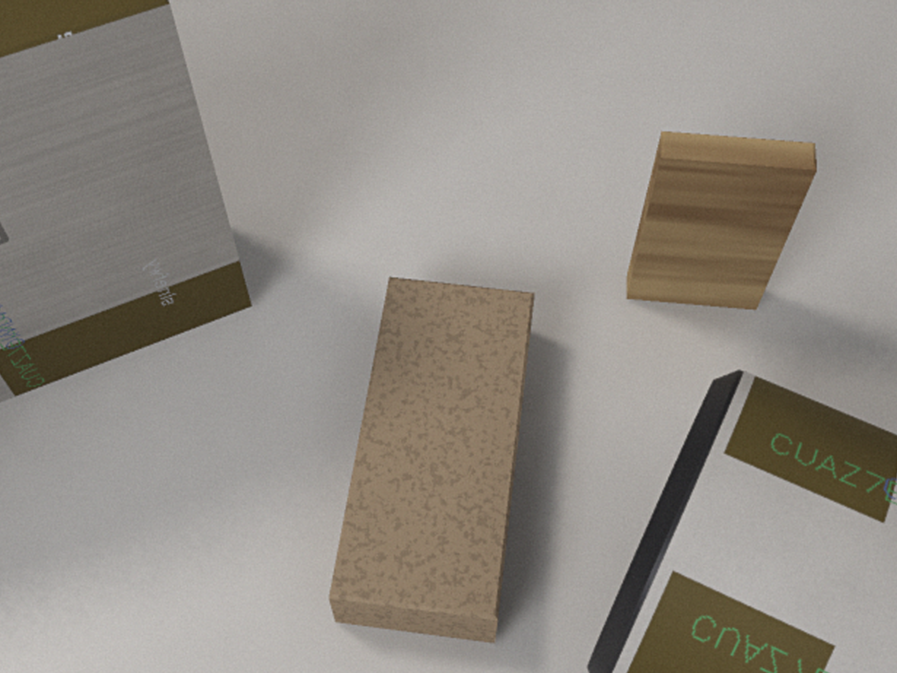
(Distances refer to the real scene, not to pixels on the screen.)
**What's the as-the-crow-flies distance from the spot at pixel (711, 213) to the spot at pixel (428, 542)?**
10.4 cm

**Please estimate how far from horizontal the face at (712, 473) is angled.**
5 deg

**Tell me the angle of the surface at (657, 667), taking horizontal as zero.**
65 deg

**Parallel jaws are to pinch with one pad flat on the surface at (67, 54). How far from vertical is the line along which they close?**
90 deg

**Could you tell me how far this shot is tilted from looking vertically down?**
31 deg

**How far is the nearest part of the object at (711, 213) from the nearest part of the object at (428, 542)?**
2.8 cm

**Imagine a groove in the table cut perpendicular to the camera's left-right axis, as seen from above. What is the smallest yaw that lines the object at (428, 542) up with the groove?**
7 deg

